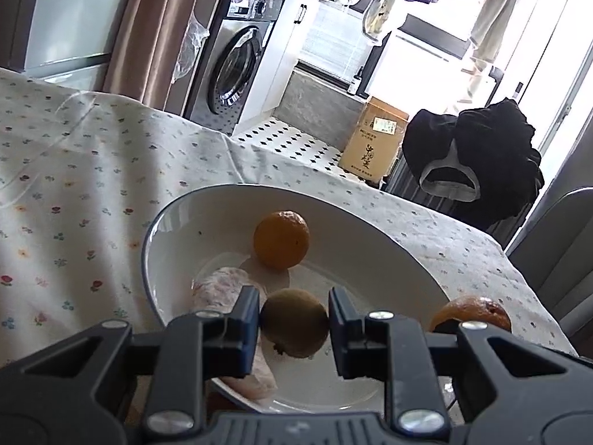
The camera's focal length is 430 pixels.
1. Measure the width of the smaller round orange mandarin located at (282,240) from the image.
4.1 cm.
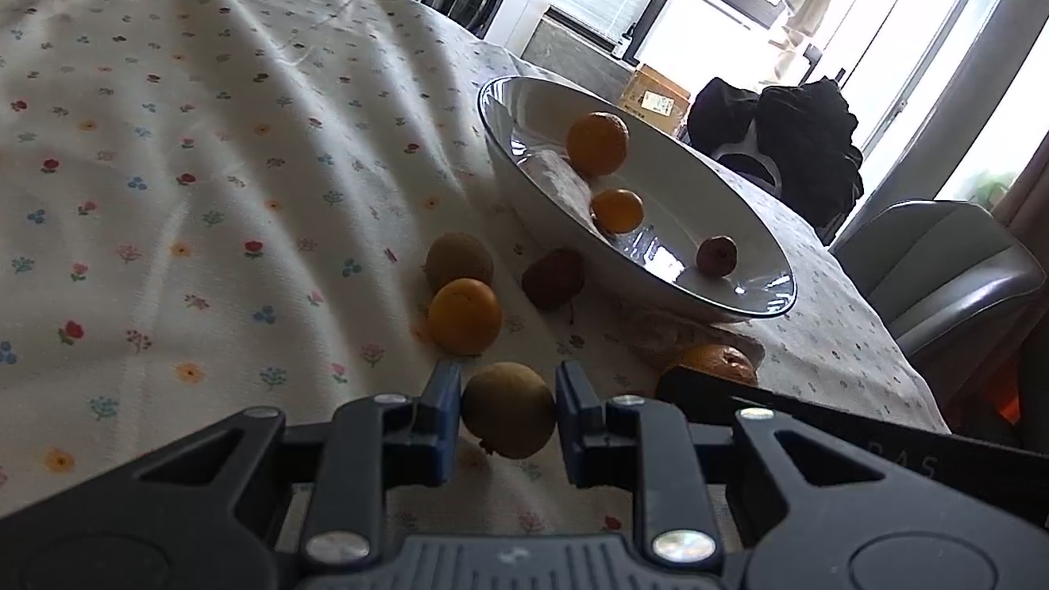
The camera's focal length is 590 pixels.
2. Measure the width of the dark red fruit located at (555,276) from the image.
2.8 cm.
